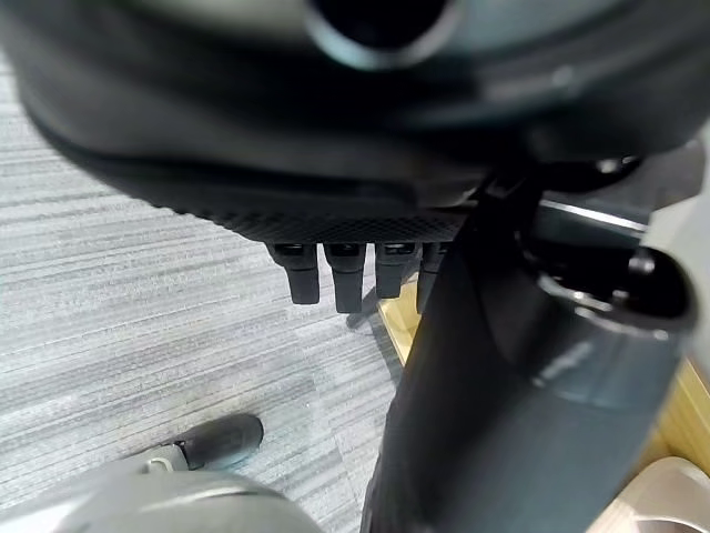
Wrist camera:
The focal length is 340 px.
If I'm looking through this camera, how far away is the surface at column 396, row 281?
0.156 metres.
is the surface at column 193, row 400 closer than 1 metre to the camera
Yes.
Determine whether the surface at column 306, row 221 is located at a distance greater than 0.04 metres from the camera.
Yes.
